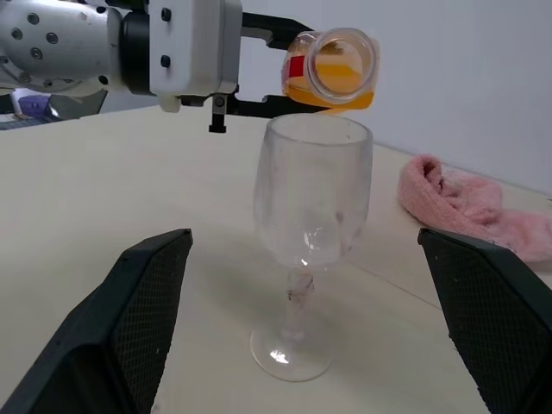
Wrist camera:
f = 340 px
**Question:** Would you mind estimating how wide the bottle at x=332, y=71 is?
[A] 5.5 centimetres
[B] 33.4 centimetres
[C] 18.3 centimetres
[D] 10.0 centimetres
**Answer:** [A]

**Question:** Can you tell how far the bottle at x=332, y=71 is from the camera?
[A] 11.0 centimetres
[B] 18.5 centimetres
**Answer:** [B]

